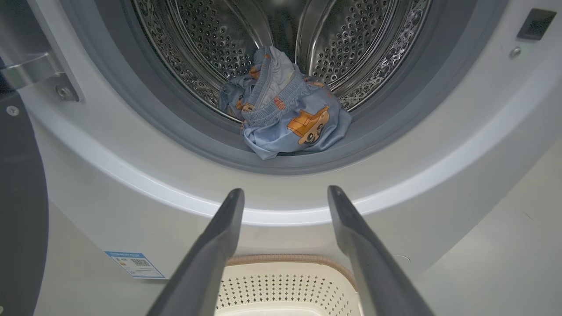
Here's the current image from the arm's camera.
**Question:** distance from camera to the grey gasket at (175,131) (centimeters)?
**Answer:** 21.5

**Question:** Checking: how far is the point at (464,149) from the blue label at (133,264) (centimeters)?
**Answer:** 50.2

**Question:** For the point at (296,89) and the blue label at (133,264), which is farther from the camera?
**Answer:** blue label at (133,264)

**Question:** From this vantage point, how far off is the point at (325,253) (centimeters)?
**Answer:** 32.6

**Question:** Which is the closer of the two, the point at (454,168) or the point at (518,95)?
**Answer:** point at (518,95)

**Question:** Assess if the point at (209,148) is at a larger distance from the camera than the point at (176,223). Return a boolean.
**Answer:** false

